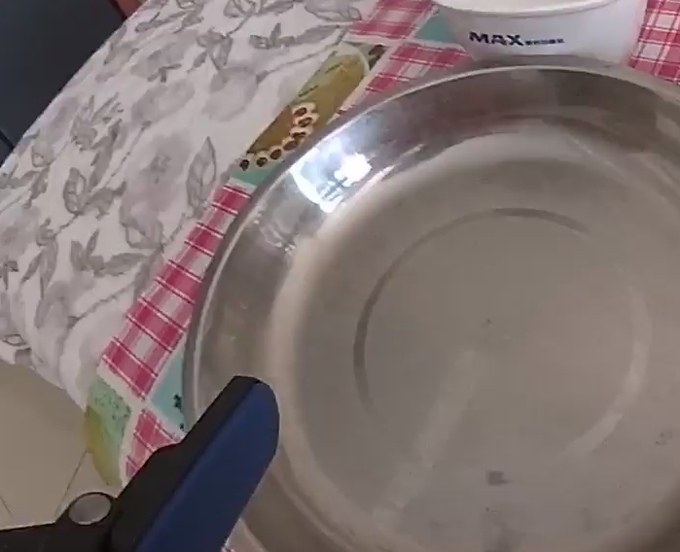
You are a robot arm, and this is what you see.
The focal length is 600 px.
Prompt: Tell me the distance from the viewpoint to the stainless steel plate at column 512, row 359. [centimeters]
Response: Looks like 21.1 centimeters.

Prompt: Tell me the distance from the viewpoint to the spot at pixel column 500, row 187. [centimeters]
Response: Looks like 25.2 centimeters.

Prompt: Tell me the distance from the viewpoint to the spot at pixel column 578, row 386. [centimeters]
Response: Looks like 19.4 centimeters.

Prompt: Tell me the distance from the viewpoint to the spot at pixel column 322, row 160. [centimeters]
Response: Looks like 26.9 centimeters.

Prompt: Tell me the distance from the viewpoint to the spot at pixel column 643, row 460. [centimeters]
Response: Looks like 17.0 centimeters.

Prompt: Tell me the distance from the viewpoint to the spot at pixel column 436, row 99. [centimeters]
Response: Looks like 26.1 centimeters.

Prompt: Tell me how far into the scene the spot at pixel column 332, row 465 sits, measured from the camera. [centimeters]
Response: The camera is 22.2 centimeters from the spot at pixel column 332, row 465.

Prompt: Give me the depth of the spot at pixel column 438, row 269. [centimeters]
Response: I'd estimate 24.5 centimeters.

